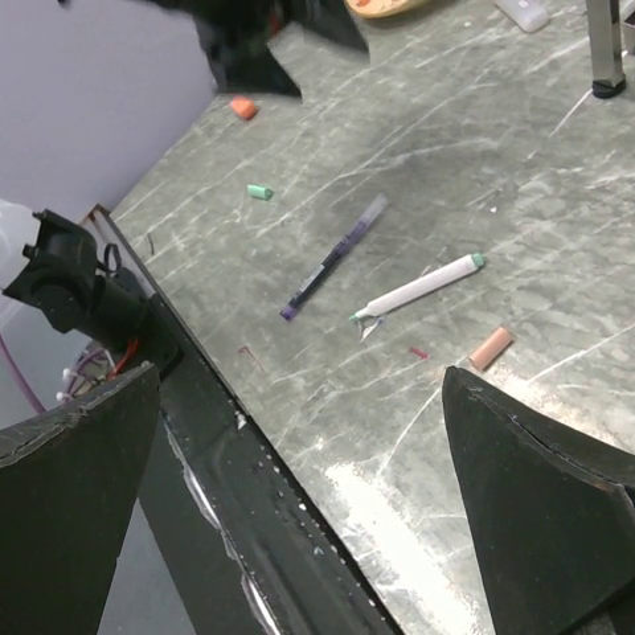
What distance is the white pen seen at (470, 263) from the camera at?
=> 0.386 m
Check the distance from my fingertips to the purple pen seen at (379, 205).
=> 0.348 m
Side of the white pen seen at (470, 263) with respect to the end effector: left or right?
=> right
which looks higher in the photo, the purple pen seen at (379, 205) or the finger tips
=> the purple pen seen at (379, 205)
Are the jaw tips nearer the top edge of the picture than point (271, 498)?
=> yes
